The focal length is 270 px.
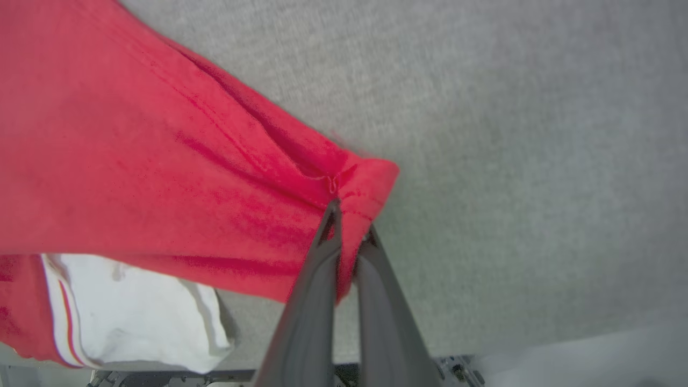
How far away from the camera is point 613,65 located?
0.09 metres

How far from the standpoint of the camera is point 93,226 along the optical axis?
0.14 meters

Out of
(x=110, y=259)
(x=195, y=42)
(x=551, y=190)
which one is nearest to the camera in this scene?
(x=551, y=190)

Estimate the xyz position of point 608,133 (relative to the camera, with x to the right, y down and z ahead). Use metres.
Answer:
(0.098, -0.021, 0.092)

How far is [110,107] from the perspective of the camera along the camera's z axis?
134 millimetres

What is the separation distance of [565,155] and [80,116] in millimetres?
236

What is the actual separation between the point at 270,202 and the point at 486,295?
0.10 metres

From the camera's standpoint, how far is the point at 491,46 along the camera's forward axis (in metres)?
0.10

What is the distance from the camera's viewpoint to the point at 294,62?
111mm

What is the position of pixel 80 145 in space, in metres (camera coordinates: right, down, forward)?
(-0.147, -0.025, 0.141)

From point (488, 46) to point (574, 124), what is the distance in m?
0.04

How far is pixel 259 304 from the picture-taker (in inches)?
5.31

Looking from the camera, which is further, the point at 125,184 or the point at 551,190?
the point at 125,184

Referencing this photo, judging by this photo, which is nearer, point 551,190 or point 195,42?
point 551,190

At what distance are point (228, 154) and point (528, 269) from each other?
0.14 metres

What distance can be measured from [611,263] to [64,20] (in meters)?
0.29

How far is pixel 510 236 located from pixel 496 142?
0.04 meters

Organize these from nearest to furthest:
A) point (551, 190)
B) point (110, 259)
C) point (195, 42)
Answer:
point (551, 190) < point (195, 42) < point (110, 259)

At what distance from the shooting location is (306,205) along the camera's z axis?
0.12 meters

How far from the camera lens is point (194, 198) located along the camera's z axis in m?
0.13

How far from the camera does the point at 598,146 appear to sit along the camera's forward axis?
0.09 m

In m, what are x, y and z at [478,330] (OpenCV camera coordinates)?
(0.059, 0.061, 0.113)

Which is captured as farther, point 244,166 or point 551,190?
point 244,166
